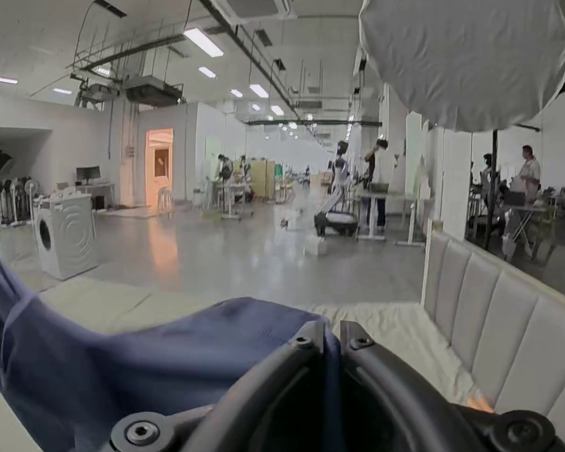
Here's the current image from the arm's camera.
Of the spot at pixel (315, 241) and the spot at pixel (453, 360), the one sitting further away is the spot at pixel (315, 241).
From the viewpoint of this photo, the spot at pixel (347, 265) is 287.2 cm away.
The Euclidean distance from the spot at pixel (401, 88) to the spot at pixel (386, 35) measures 25.8 cm.
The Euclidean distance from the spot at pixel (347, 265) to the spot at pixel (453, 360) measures 228.2 cm.
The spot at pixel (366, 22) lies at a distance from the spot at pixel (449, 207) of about 256.7 cm.
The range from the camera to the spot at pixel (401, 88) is 98.8 cm.
